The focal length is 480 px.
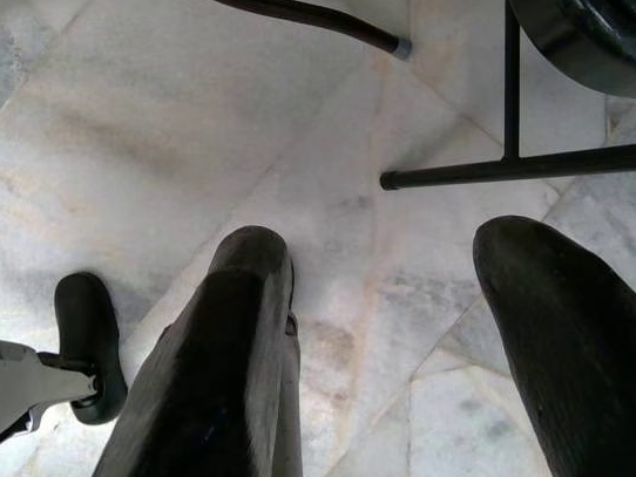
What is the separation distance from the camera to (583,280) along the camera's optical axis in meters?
0.072

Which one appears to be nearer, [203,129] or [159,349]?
[159,349]

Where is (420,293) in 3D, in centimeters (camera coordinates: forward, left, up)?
(62.7, -13.8, -7.3)

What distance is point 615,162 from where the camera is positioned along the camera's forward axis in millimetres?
387

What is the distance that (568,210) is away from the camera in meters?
0.625

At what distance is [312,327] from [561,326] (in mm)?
573

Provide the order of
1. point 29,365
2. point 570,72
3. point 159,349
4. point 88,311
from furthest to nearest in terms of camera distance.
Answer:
point 88,311, point 29,365, point 570,72, point 159,349

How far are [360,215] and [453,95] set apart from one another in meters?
0.200

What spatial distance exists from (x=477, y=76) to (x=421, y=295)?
300mm

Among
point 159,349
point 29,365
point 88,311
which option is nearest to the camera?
point 159,349

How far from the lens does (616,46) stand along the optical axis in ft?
0.670

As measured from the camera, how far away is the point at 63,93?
0.609 meters

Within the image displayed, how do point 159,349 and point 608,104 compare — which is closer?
point 159,349

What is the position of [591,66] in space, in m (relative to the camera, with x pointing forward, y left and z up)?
(0.219, -0.131, 0.083)

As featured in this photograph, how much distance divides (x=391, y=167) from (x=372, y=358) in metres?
0.255

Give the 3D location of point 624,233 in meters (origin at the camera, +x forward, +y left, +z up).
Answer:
(0.629, -0.417, 0.006)

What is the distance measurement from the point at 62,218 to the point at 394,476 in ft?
1.832

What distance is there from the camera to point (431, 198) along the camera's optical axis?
24.38 inches

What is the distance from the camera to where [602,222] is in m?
0.628

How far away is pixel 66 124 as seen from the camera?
612 mm

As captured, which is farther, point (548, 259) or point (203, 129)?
point (203, 129)

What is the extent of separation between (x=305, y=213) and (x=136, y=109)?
260 mm

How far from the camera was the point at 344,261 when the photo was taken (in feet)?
2.050
